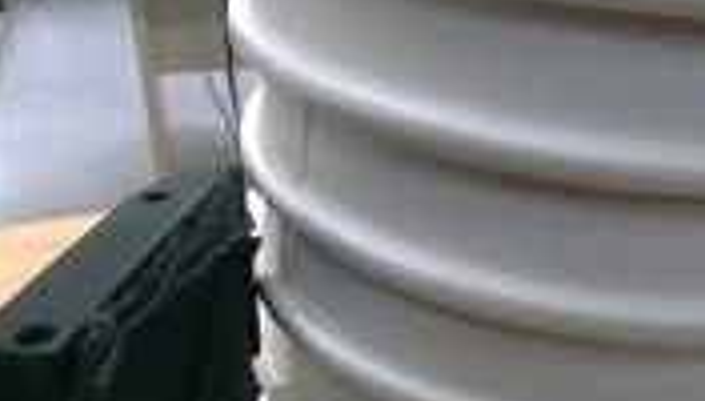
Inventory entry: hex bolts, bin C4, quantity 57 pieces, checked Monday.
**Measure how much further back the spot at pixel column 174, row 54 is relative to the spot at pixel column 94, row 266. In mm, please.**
1527

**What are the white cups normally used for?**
They are normally used for holding drinks.

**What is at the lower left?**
It is a black gripper finger with a rough, dark pad.

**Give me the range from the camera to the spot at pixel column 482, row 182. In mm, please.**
63

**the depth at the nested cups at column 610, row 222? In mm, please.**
61

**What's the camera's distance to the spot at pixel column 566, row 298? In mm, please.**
63

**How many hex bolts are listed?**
57 pieces

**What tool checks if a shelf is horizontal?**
A spirit level

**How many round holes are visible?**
Two

